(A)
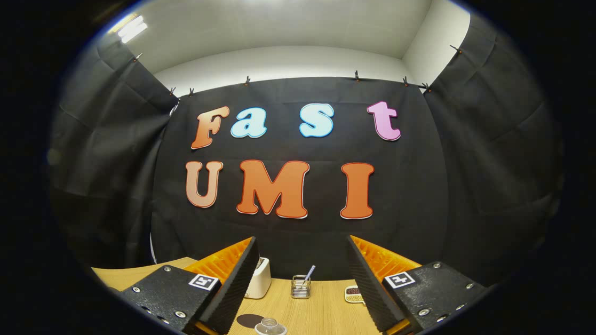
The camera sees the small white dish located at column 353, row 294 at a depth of 478 millimeters.
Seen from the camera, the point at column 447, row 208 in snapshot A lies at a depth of 666 millimeters.
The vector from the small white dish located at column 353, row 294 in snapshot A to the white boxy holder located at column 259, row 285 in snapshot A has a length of 363 millimeters.
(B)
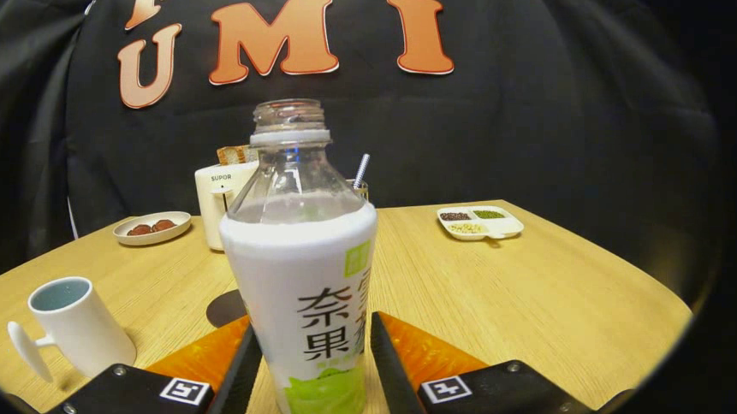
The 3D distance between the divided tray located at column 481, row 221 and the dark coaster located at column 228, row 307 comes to 429 millimeters.
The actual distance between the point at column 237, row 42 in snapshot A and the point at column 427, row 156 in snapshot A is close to 2576 millimeters.
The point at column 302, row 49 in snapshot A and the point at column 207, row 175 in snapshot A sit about 1993 millimeters from each other.
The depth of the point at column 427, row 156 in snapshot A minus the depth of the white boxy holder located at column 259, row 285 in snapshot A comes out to 321 millimeters.
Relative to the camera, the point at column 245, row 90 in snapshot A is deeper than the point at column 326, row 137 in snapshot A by 242 millimeters.
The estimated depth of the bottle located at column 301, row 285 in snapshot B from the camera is 88 millimeters.
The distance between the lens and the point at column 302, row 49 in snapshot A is 1709 millimeters.
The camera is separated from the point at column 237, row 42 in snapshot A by 1652 millimeters.
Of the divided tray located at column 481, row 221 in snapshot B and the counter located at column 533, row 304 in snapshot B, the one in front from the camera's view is the counter.
